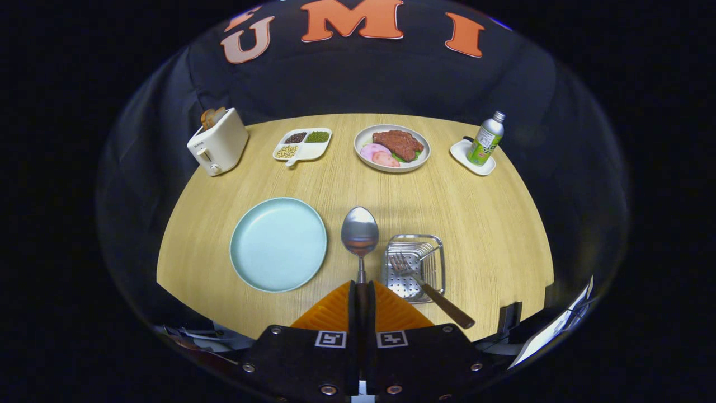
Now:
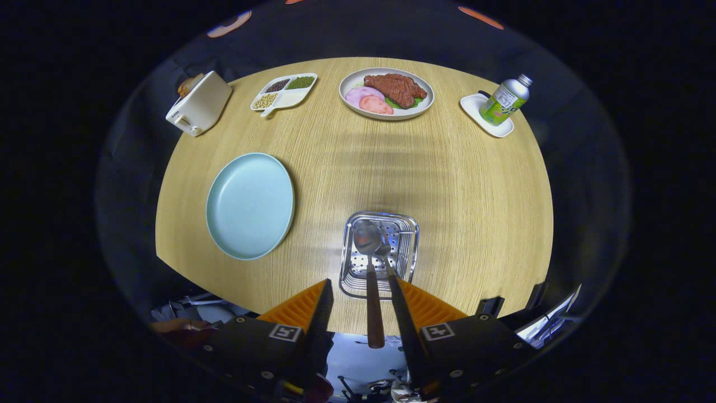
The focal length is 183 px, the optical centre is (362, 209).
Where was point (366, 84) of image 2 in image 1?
[374, 141]
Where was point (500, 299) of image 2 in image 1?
[518, 304]
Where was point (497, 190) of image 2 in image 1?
[491, 217]
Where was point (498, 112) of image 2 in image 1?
[481, 153]
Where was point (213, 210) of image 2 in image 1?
[237, 247]
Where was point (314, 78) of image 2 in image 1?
[329, 134]
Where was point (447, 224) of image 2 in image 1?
[456, 250]
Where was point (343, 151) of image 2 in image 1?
[363, 199]
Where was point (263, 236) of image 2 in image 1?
[294, 271]
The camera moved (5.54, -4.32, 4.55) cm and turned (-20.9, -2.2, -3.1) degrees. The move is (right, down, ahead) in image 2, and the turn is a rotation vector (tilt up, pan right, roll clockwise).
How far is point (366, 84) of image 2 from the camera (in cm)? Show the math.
In image 1: (374, 141)
Lens distortion: too large to triangulate
Depth ≈ 30.9 cm
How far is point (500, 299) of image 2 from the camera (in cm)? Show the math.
In image 1: (518, 304)
Lens distortion: too large to triangulate
Depth ≈ 22.6 cm
